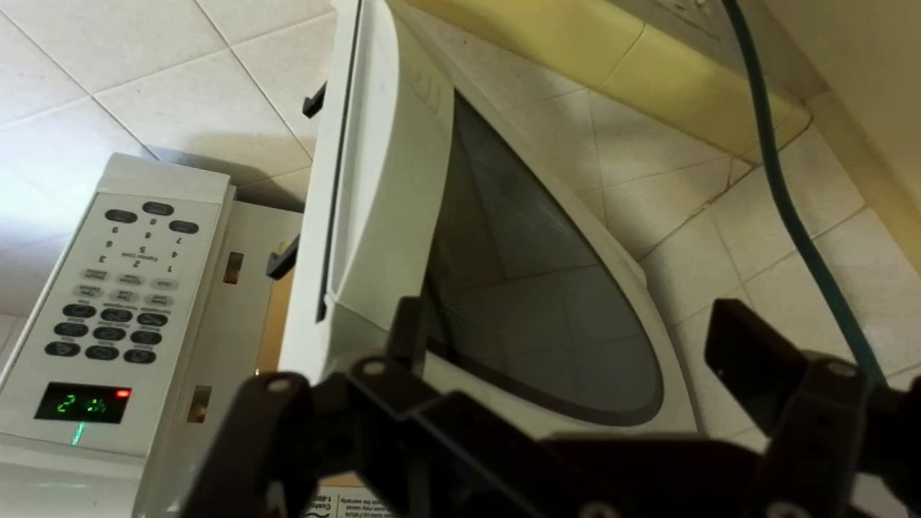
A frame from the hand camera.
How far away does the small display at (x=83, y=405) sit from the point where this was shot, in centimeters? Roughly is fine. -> It's about 28 cm away.
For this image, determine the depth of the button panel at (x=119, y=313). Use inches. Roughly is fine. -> Around 12 in.
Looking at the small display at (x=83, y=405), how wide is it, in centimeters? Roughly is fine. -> Maybe 2 cm.
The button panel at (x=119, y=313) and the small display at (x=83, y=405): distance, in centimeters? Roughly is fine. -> Best guess: 6 cm.
